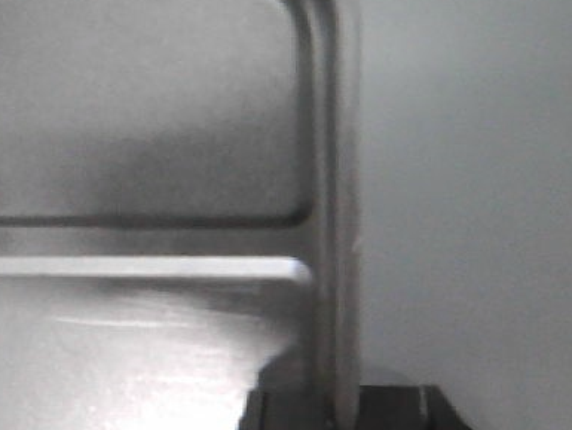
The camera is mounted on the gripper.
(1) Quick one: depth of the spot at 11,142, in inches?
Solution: 5.3 inches
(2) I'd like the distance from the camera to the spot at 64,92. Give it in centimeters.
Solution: 13.0 centimeters
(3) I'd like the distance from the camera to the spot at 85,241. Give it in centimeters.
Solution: 13.5 centimeters
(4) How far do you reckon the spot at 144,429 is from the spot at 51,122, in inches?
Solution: 2.3 inches
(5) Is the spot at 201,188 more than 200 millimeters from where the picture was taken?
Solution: No
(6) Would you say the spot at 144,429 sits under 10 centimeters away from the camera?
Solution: No
